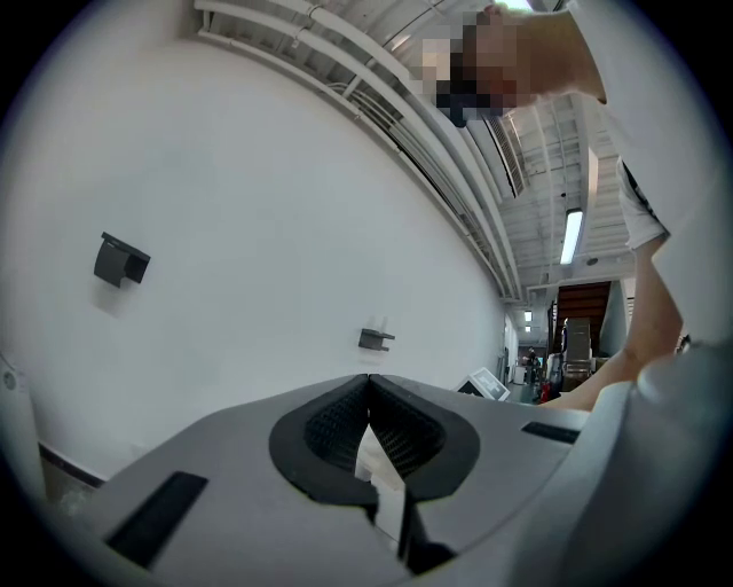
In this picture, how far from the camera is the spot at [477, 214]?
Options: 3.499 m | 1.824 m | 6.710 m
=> 1.824 m
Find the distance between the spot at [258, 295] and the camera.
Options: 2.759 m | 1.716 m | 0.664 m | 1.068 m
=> 0.664 m
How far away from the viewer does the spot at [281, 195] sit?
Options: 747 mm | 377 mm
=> 747 mm
